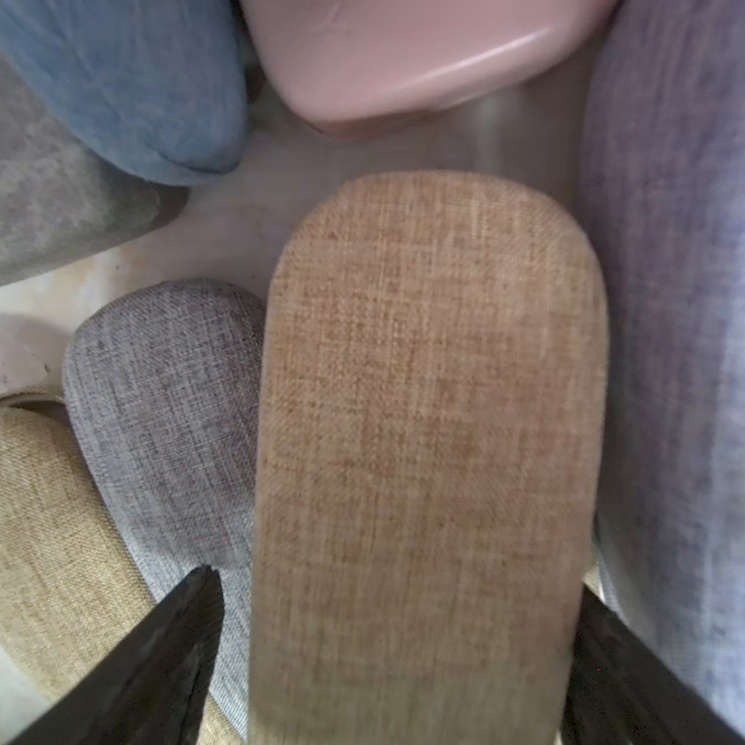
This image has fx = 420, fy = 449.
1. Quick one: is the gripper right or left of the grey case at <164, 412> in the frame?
right
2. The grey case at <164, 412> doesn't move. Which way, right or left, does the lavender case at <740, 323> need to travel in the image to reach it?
left
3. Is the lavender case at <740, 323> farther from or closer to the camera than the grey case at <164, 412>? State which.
closer
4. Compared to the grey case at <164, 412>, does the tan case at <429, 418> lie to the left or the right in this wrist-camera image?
right
